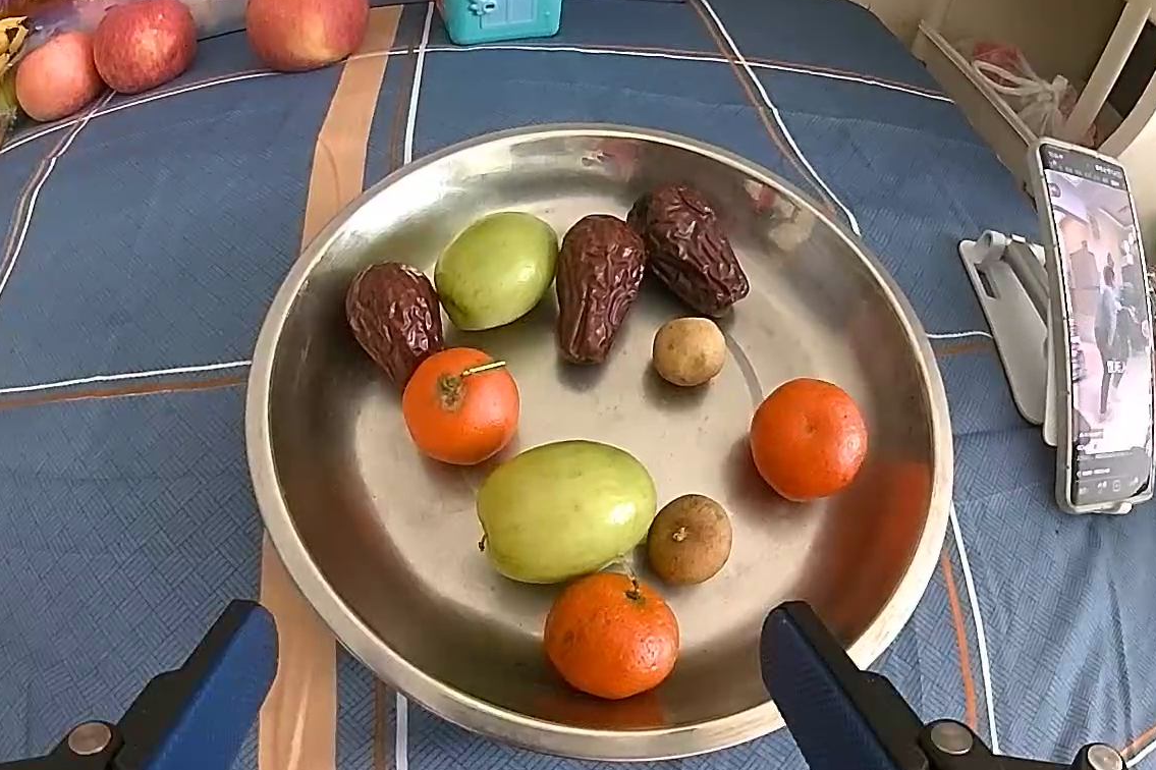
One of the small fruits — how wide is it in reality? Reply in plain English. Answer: Probably around 5 cm.
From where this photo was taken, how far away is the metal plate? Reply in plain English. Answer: Approximately 19 cm.
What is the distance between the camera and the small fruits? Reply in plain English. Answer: 16 cm or so.
